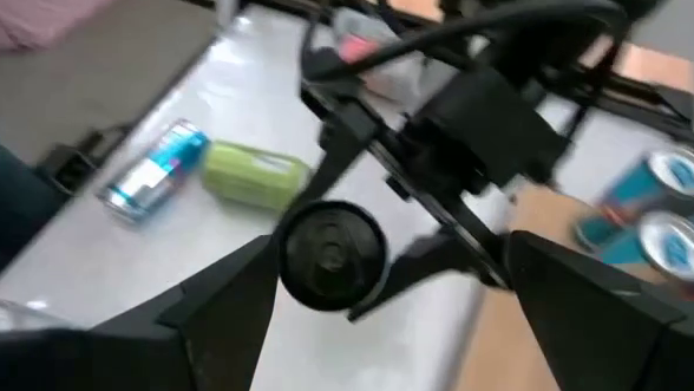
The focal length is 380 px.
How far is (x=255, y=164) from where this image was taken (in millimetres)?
438

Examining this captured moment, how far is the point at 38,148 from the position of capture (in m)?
1.534

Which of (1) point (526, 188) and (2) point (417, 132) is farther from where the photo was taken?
(1) point (526, 188)

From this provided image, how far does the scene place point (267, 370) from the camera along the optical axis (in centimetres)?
39.1

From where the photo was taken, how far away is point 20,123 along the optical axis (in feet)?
5.243

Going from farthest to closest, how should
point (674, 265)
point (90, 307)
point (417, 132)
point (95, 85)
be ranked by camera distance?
point (95, 85) → point (90, 307) → point (674, 265) → point (417, 132)

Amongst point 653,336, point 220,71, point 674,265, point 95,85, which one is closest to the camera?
point 653,336

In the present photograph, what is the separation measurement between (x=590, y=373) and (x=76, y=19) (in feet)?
8.404

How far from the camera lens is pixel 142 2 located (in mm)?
2052

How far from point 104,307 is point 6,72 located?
77.03 inches

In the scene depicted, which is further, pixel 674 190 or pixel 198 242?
pixel 198 242

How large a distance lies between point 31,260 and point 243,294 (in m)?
0.502

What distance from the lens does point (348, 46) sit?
53.8 cm

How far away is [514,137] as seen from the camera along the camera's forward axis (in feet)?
0.528

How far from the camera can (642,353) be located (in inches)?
2.50

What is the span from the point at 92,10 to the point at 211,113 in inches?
80.65

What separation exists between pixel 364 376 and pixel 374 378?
0.44 inches

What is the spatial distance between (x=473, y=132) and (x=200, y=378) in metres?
0.139

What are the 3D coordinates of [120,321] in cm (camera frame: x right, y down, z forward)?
(-3.5, 2.0, 6.1)

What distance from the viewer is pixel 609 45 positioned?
17.4cm

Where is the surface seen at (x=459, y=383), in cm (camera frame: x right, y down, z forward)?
(10.4, 17.3, 35.0)

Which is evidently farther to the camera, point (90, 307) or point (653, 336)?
point (90, 307)

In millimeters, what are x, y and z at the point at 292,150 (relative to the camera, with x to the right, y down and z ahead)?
(-76, -63, 534)
